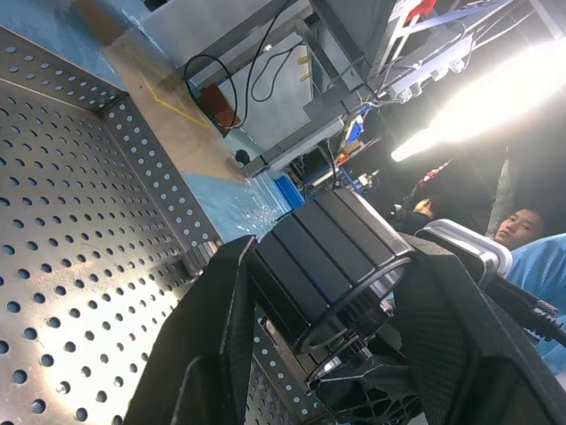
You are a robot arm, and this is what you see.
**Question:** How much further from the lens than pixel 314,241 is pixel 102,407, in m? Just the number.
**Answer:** 0.090

